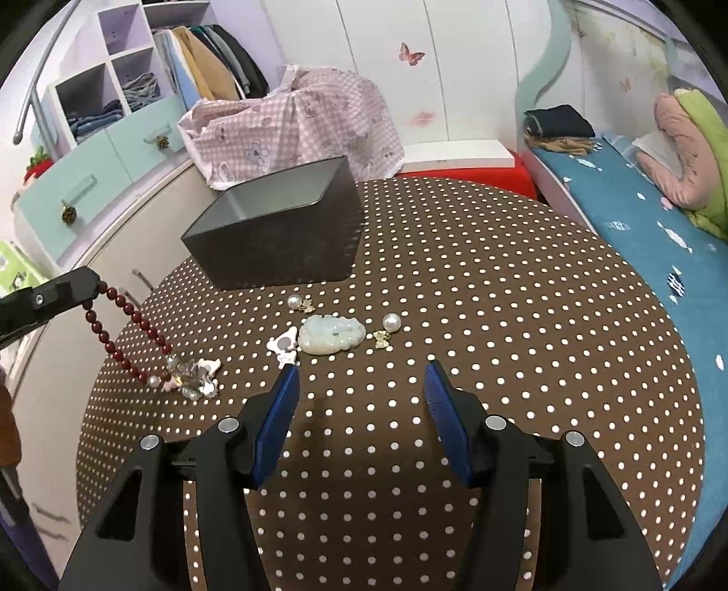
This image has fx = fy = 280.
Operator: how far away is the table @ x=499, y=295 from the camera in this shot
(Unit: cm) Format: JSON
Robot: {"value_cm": 17.0}
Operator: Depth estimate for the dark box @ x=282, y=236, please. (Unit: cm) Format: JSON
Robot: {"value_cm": 19.3}
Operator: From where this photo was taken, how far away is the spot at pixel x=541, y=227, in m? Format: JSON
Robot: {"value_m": 0.203}
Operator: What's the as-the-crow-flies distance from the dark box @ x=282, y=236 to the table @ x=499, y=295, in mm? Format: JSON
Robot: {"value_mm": 156}
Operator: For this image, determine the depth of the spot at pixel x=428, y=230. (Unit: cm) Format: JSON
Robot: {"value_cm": 23.5}
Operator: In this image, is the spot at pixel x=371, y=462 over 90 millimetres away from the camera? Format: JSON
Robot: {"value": true}
